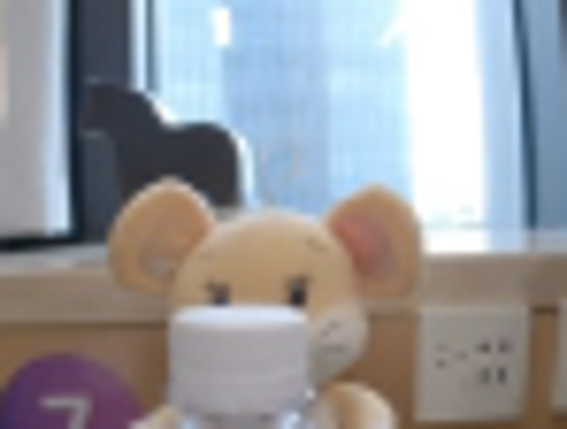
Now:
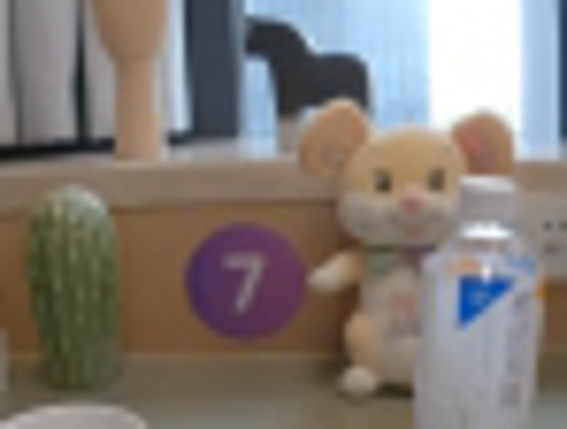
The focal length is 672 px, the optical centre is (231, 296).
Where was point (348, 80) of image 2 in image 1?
[211, 158]
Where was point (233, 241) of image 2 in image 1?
[51, 375]
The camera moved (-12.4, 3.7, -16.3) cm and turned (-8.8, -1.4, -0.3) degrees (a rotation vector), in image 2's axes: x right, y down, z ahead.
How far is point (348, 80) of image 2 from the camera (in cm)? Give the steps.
In image 1: (211, 158)
Lens distortion: too large to triangulate
Depth ≈ 66.1 cm
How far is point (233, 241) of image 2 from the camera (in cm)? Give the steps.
In image 1: (51, 375)
Lens distortion: too large to triangulate
Depth ≈ 65.3 cm
